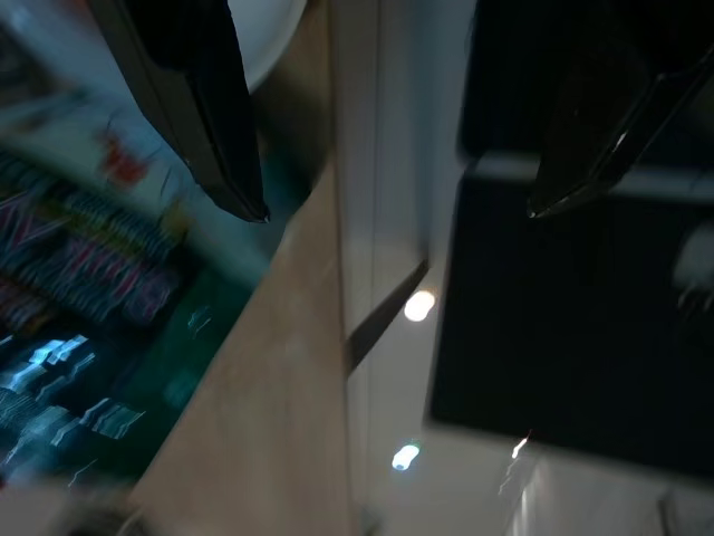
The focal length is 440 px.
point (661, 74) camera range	6.4 cm
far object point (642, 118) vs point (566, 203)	point (566, 203)
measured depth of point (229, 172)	8.2 cm
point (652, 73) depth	6.5 cm
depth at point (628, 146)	7.5 cm
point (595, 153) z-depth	8.0 cm
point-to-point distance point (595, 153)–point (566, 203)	1.7 cm
